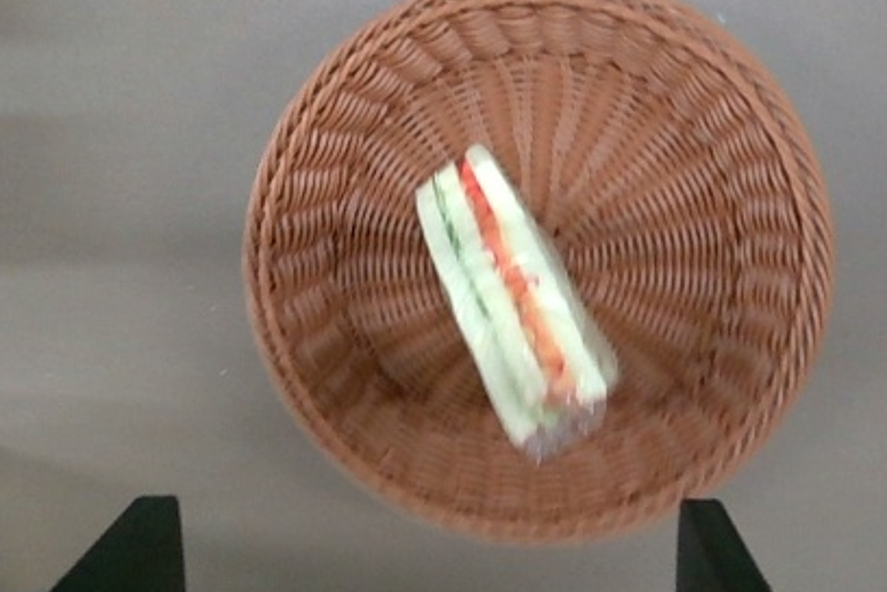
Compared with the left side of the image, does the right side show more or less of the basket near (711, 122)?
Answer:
more
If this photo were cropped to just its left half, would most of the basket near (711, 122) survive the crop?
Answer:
no
